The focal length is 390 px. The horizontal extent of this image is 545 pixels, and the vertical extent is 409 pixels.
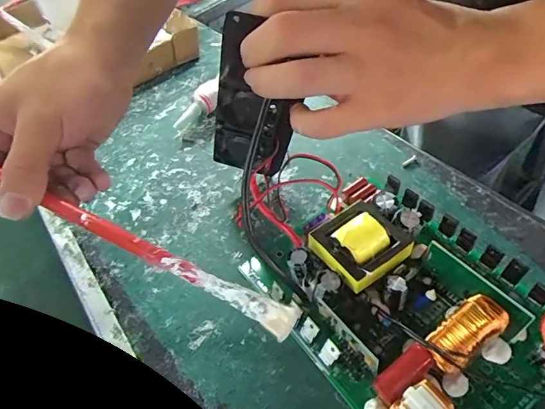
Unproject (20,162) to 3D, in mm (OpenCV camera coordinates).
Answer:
(-145, -24, 215)

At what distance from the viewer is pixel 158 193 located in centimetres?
34.1

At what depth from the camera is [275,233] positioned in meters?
0.298

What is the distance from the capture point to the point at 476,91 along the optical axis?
0.211 m

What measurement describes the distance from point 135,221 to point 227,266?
9.6cm

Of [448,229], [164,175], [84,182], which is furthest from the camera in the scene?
[164,175]

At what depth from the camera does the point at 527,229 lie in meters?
0.281

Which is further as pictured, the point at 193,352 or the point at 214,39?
the point at 214,39

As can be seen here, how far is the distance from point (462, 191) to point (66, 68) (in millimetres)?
289

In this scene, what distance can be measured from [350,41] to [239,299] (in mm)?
152

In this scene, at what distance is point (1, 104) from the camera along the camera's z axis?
22.6 centimetres

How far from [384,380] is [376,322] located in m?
0.044

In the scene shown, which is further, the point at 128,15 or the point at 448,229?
the point at 448,229

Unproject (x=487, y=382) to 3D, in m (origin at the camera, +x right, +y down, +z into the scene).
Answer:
(0.113, 0.094, 0.219)

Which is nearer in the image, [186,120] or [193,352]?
[193,352]

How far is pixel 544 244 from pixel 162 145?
319 mm

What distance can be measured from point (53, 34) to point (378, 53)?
0.558 m

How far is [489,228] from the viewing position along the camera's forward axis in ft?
0.936

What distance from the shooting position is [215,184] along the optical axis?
0.339m

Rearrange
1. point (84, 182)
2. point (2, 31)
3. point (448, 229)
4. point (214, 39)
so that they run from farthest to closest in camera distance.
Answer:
1. point (2, 31)
2. point (214, 39)
3. point (448, 229)
4. point (84, 182)

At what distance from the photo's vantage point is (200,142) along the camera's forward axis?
1.238 ft

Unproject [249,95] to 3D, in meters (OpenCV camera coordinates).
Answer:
(-0.014, -0.066, 0.239)

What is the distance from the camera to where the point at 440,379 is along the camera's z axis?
220mm
